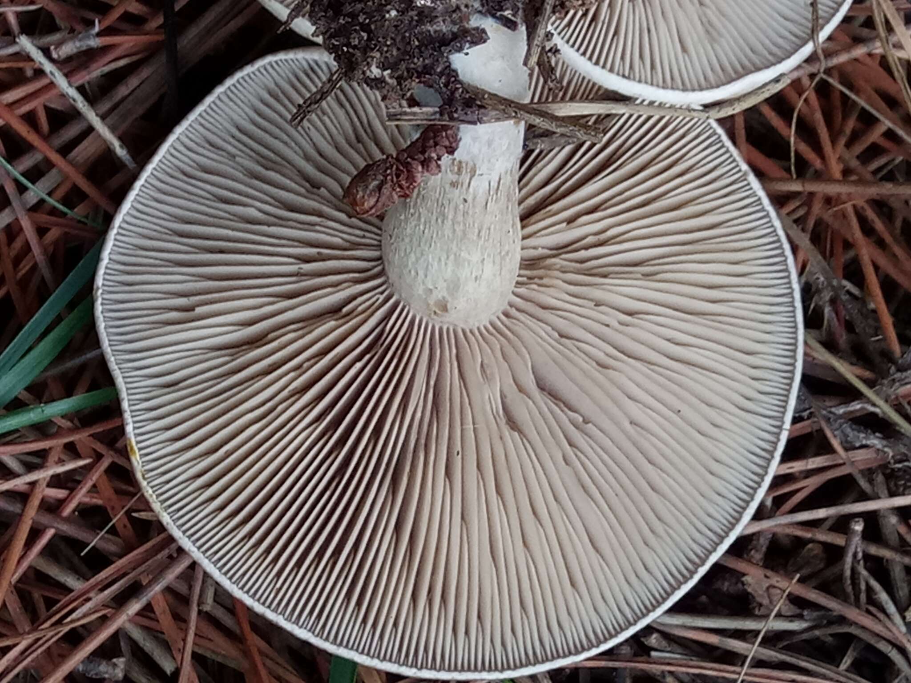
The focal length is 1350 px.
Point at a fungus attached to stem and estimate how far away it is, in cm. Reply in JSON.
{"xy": [451, 371], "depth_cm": 15.7}
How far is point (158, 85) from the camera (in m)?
0.190
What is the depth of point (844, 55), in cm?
19.4
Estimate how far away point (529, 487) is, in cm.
15.6
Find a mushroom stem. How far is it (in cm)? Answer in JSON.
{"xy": [465, 203], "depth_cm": 14.8}
